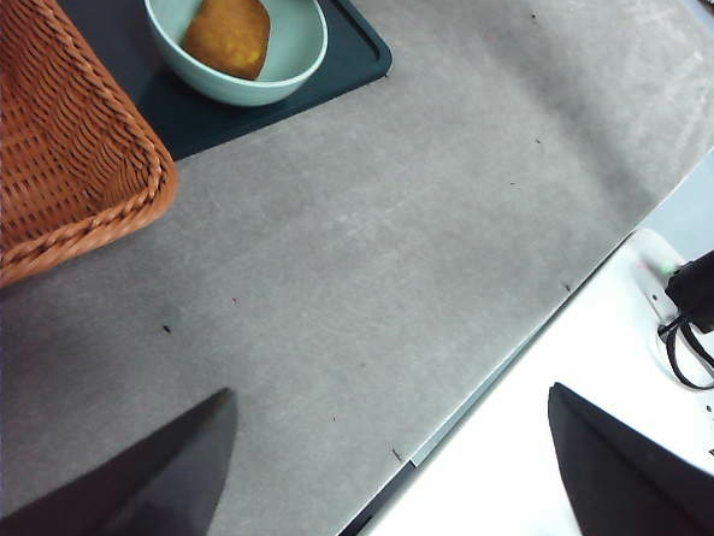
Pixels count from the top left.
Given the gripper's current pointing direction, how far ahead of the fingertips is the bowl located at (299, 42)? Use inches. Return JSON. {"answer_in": 13.5}
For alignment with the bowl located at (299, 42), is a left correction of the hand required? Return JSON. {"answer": true}
